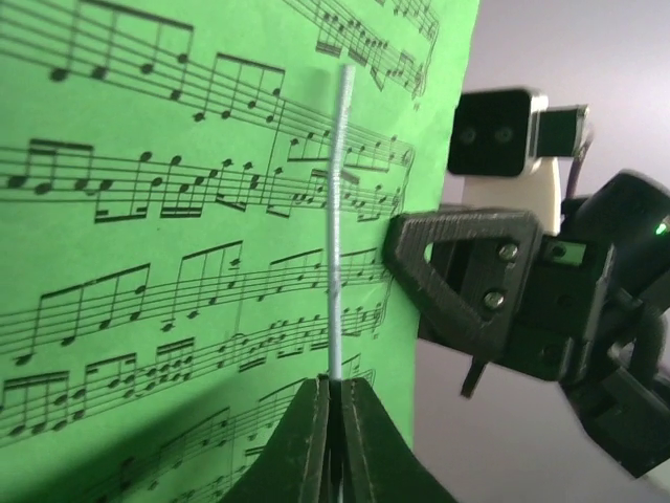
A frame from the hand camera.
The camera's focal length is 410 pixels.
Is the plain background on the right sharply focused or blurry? Blurry
Can you tell how far the point at [62, 384] is from the camera? approx. 0.068 m
How far into the scene is the point at [245, 256], counting from the camera? approx. 0.093 m
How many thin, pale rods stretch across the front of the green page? Just one
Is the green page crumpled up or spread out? Spread out
Which object has the greater depth, the point at [579, 477] or the sheet music at [157, 210]? the point at [579, 477]
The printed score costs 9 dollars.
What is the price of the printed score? The printed score costs 9 dollars.
